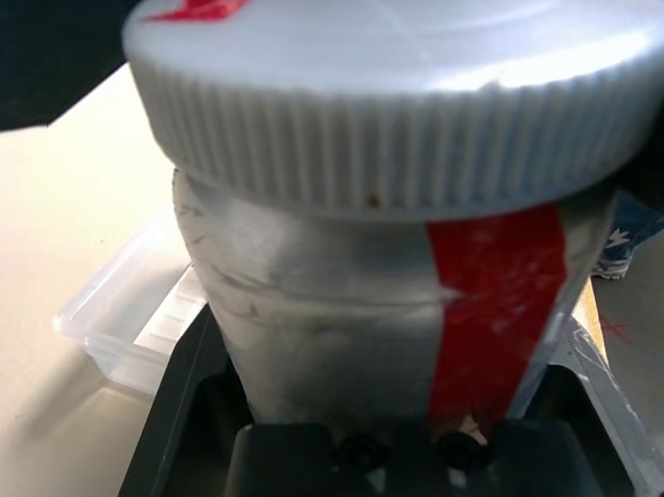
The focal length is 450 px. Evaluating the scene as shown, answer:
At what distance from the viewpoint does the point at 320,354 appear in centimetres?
6.1

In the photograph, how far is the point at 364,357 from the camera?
2.33 inches

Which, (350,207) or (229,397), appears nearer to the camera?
(350,207)

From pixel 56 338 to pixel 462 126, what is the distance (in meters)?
0.21

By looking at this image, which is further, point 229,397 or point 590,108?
point 229,397

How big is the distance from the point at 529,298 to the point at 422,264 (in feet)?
0.05

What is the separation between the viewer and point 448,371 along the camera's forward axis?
0.200 feet

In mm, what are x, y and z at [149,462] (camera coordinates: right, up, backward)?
(-29, -33, -70)

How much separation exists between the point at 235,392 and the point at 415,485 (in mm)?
40

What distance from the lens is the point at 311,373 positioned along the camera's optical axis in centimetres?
6.4

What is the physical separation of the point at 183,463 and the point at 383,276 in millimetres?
48

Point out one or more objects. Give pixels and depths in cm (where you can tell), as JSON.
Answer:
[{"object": "silvery bottle", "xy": [313, 313], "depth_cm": 5.7}, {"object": "clear box", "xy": [134, 313]}]

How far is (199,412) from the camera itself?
7.9 centimetres

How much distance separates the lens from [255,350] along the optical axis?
67 millimetres

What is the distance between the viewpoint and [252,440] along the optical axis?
6.2 centimetres

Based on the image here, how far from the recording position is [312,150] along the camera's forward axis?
4.5 cm

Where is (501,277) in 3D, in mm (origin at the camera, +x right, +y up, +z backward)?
(20, -3, -53)

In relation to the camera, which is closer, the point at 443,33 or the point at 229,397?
the point at 443,33
